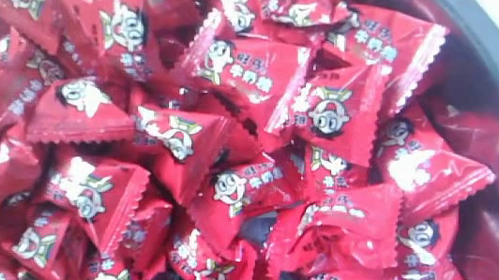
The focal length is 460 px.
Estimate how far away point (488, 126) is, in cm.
14.0
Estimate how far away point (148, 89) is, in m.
0.156
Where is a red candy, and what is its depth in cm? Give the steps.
Location: (435, 178)
Endpoints: (400, 118), (453, 205)
Size in pixels = sqrt((453 - 400)^2 + (205 - 118)^2) = 102 px
Real size ≈ 3.3 cm
Distance = focal length * real size / size in pixels = 460 * 3.3 / 102 = 14.9 cm
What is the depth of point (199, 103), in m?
0.161
